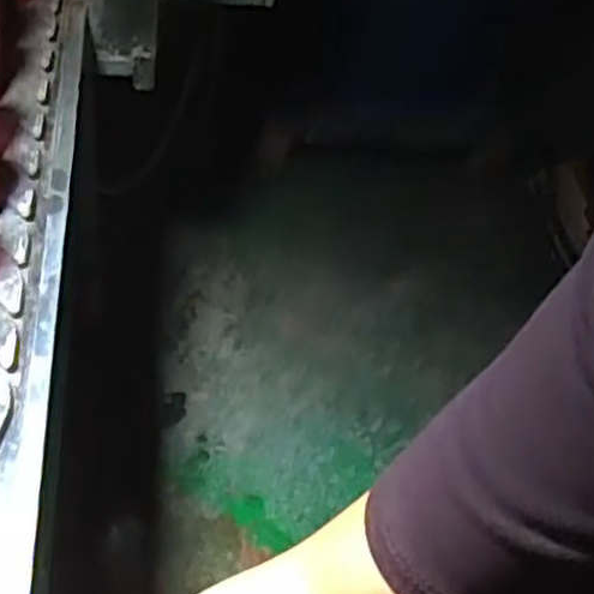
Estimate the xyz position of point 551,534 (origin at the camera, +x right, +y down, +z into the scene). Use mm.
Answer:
(69, 65, 254)

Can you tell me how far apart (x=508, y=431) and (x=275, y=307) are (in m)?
1.814

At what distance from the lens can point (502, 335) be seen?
7.321ft

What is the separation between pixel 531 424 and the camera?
252 mm

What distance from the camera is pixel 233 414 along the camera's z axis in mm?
1786

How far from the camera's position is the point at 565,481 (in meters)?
0.249

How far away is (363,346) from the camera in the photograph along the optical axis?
2.091 m

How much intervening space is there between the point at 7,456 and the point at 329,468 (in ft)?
3.584

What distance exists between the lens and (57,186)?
1.098 metres

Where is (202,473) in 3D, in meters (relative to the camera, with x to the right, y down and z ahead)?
(-0.177, 0.329, 1.692)

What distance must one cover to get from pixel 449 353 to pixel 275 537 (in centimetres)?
66.8

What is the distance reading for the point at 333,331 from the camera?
2121 millimetres

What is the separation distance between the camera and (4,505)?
81.4 cm

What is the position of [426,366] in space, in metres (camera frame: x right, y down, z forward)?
(0.283, 0.160, 2.096)

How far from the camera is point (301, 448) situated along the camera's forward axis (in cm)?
182.5
